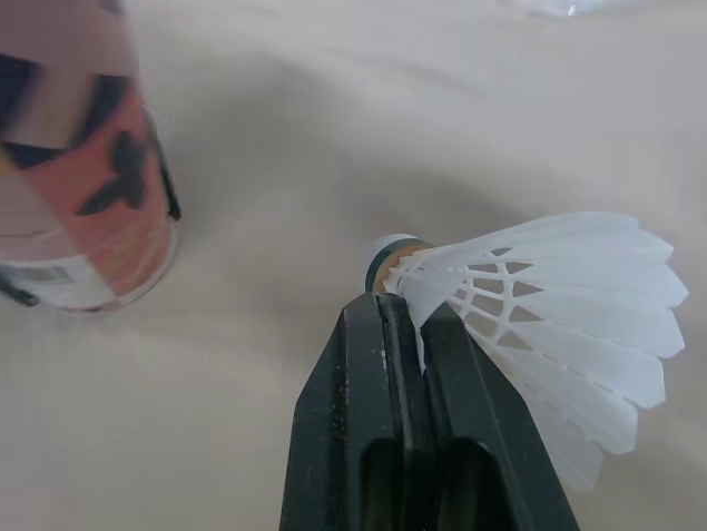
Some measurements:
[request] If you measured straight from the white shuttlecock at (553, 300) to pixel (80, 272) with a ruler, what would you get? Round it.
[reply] That's roughly 5 in.
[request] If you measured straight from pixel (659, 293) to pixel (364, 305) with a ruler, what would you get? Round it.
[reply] That's roughly 3 in.
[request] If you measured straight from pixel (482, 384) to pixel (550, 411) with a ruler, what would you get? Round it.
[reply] That's roughly 2 in.
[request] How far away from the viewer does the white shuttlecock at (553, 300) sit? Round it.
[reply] It's 4 in away.
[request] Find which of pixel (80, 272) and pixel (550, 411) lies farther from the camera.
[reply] Pixel (80, 272) lies farther out.
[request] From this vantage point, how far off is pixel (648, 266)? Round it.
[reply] Maybe 4 in.
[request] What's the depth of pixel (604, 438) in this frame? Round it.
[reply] Approximately 4 in.
